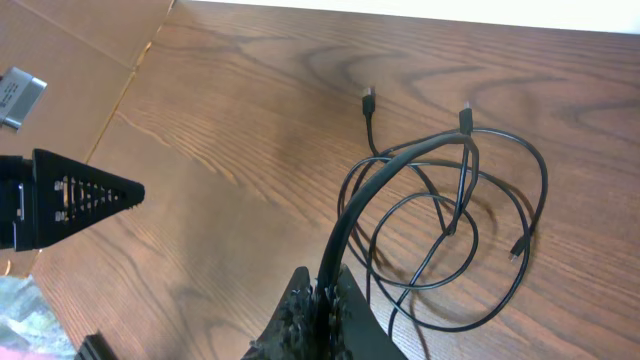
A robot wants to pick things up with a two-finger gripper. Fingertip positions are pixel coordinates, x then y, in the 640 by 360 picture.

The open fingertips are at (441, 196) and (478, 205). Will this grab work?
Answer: Yes

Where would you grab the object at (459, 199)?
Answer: [[442, 192], [479, 195]]

